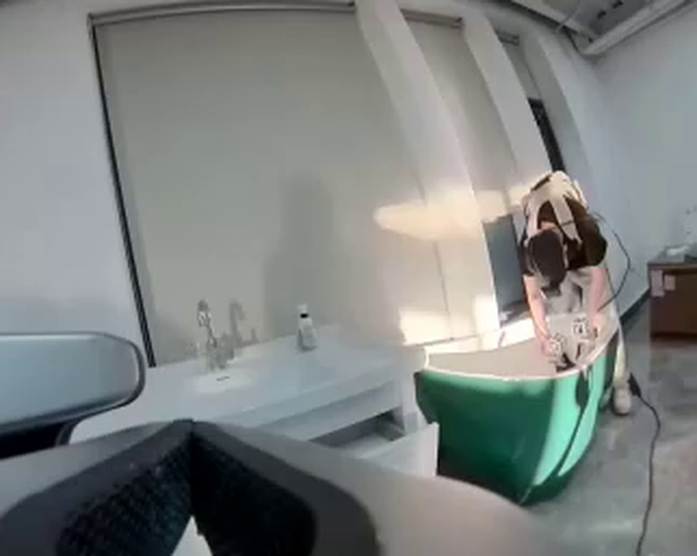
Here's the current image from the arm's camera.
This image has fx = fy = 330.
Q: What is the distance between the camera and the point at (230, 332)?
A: 1.216 m.
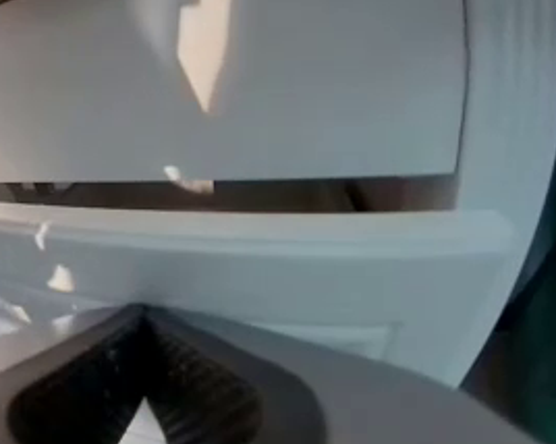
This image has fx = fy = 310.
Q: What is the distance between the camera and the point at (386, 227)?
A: 0.104 m.
